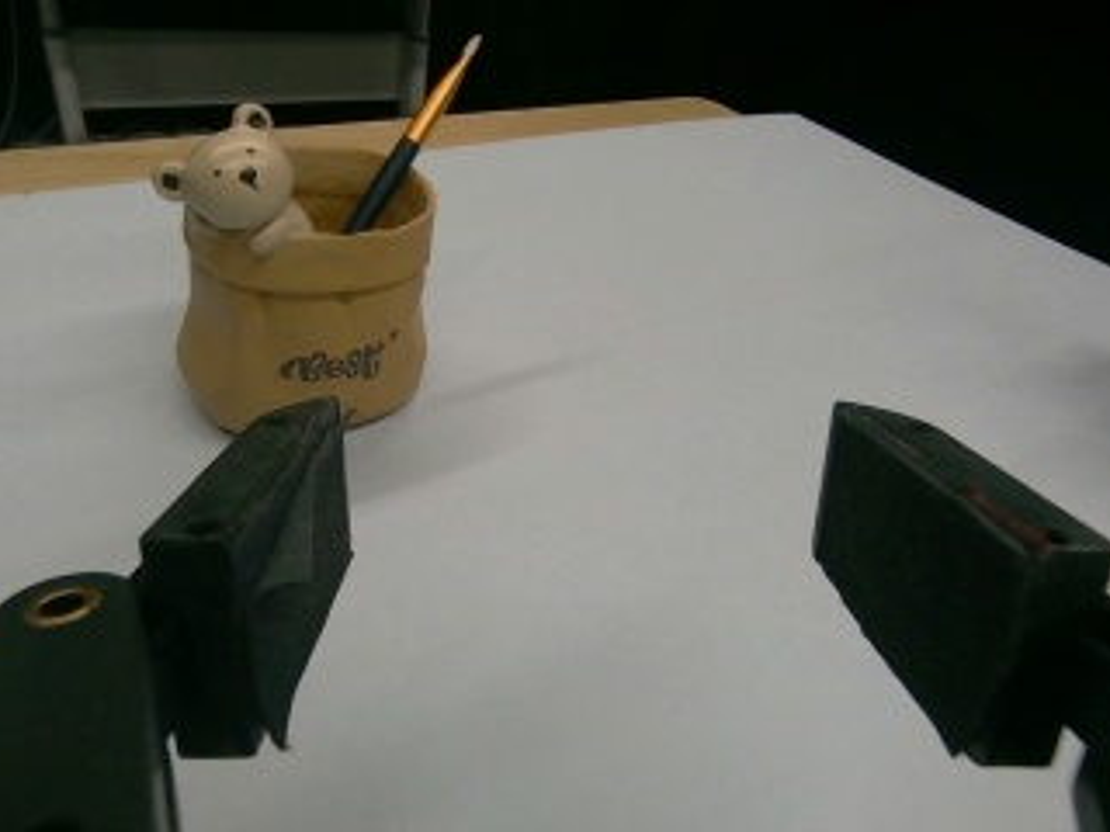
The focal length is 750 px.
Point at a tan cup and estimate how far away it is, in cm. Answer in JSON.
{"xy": [303, 320], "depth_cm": 22.8}
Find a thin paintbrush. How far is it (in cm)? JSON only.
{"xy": [400, 161], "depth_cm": 25.0}
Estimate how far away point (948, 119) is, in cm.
90.4
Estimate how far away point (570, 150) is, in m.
0.508
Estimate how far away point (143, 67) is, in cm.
148.2
